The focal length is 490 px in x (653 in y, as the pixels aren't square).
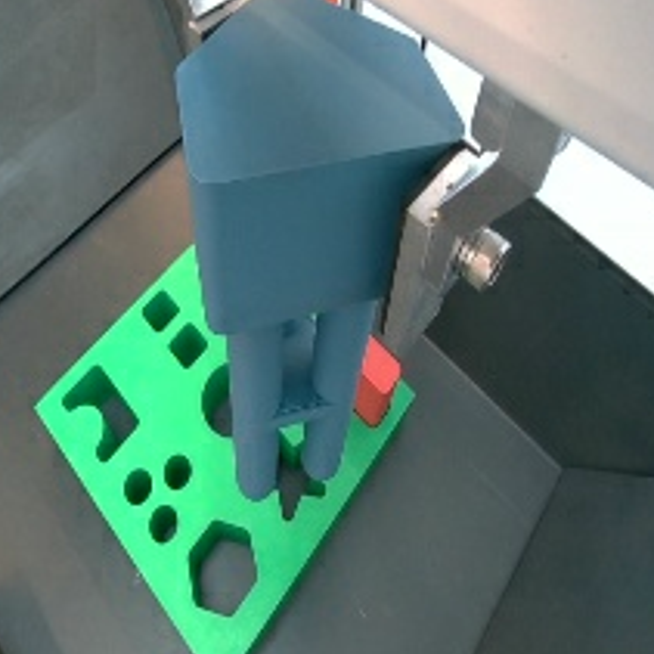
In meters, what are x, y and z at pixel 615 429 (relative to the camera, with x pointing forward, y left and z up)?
(0.413, -0.236, -0.063)

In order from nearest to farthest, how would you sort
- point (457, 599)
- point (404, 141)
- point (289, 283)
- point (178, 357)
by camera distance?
point (404, 141), point (289, 283), point (457, 599), point (178, 357)

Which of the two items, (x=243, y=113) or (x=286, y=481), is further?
(x=286, y=481)

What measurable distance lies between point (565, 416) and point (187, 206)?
41.6 centimetres

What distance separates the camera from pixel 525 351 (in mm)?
441

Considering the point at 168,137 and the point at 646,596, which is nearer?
the point at 646,596

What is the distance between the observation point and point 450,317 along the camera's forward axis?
479 mm

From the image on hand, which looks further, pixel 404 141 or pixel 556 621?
pixel 556 621

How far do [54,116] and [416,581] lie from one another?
0.499 m

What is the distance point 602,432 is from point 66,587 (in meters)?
0.457

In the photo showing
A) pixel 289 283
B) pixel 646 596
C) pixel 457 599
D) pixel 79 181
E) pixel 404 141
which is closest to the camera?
pixel 404 141

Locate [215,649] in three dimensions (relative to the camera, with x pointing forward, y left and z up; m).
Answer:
(0.334, 0.078, -0.170)

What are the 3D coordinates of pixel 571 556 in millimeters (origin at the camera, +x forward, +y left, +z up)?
(401, -195, -138)

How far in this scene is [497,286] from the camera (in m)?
0.437

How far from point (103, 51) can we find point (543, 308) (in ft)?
1.621

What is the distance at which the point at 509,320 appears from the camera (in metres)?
0.440

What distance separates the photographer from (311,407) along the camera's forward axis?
0.663ft

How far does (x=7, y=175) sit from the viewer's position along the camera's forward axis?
469 mm

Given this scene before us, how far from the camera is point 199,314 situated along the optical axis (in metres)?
0.434

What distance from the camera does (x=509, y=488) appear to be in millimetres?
451

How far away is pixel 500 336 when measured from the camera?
45.2 centimetres

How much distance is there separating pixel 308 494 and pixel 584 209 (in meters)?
0.321

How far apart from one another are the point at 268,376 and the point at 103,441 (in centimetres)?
27.4
